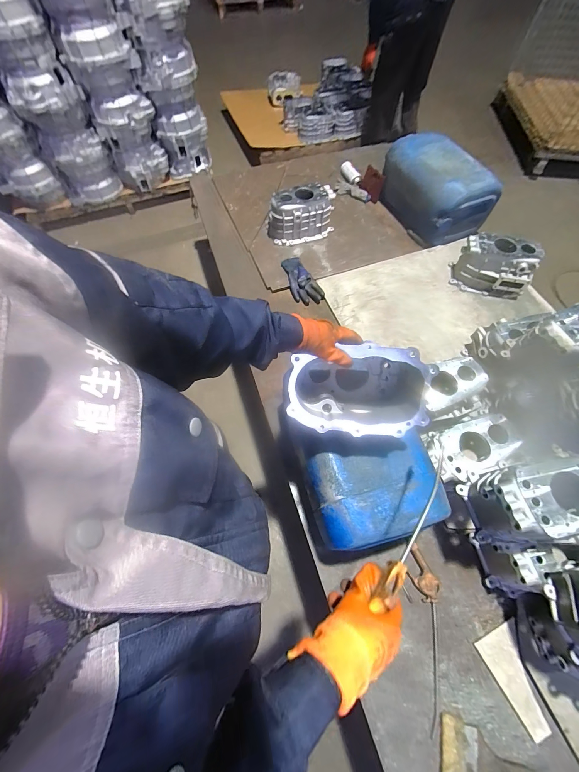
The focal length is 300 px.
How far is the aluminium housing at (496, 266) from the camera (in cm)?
114.5
